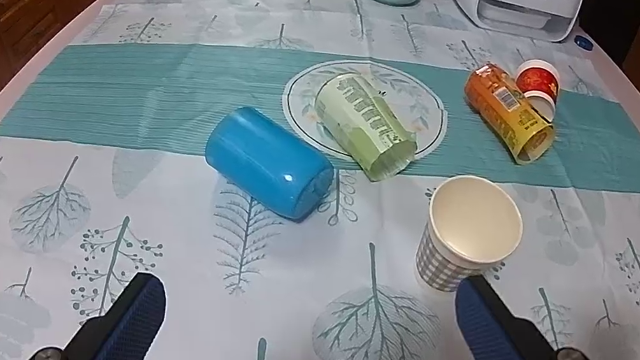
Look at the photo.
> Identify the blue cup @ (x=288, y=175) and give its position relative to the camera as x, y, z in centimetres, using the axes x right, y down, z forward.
[-2.4, 1.4, 39.7]
